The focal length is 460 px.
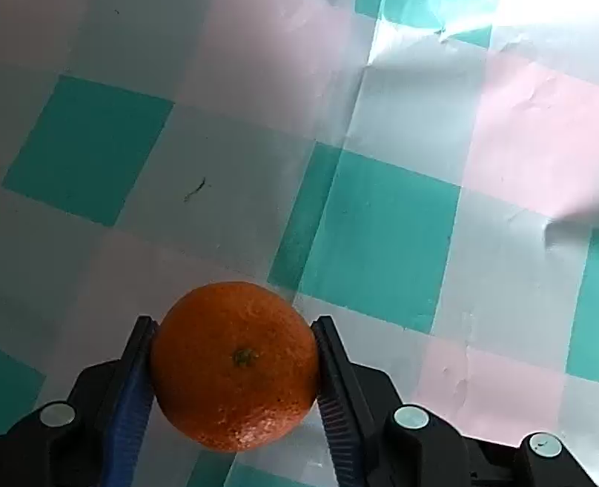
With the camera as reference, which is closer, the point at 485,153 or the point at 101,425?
the point at 101,425

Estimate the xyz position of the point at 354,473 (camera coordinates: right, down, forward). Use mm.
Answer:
(12, 43, 79)

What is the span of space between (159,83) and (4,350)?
0.118 metres

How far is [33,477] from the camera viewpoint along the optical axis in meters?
0.059

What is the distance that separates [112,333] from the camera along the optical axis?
139 mm

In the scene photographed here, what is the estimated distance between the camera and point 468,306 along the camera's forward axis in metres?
0.145

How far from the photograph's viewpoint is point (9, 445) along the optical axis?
6.5cm

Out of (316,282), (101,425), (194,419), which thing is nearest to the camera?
(101,425)

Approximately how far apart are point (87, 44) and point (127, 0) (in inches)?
1.01

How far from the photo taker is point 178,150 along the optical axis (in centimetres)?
16.0

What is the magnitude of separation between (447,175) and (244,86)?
8.2cm

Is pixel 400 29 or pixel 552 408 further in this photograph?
pixel 400 29

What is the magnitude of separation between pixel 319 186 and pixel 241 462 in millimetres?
94

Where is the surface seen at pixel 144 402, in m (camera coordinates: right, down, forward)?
(-0.036, 0.039, 0.100)

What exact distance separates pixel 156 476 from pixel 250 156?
113 mm

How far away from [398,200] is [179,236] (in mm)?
76

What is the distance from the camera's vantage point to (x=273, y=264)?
148 mm

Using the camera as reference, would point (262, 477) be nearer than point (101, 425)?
No

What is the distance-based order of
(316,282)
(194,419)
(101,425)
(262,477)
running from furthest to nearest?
1. (316,282)
2. (262,477)
3. (194,419)
4. (101,425)

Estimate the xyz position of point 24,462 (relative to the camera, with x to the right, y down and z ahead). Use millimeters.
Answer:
(-45, 39, 61)

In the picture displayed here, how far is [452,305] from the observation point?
14.6cm

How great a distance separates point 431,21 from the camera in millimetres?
154

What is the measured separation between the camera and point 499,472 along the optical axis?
75mm
